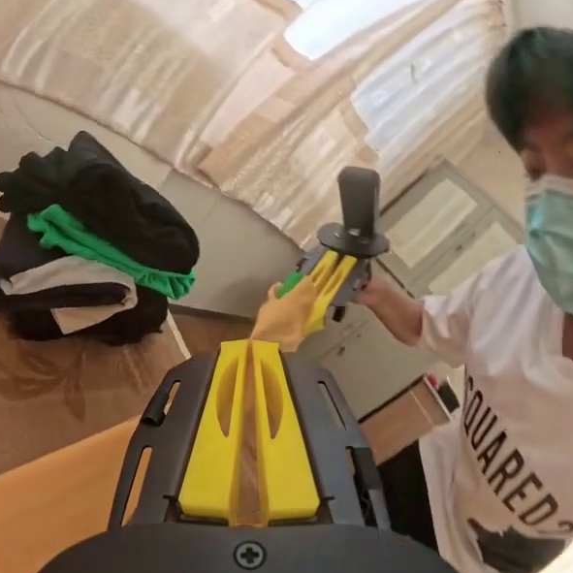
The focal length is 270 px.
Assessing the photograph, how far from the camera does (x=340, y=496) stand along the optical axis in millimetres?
54

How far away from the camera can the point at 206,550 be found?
1.36 inches

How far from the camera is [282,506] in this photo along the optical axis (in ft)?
0.169

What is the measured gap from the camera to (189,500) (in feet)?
0.163

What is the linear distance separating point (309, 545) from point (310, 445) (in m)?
0.032

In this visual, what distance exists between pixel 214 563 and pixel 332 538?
25mm

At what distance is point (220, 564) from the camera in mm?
32

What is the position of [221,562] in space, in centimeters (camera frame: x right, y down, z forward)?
(-1.1, 5.2, 3.3)

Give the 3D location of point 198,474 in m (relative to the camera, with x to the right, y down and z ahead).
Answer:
(-0.023, 0.049, 0.057)

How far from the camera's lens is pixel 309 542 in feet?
0.127

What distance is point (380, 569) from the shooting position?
0.108ft

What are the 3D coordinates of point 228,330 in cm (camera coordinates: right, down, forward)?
(-39.4, 28.9, 179.3)

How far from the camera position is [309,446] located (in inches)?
2.74

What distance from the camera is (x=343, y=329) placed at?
1.783 meters
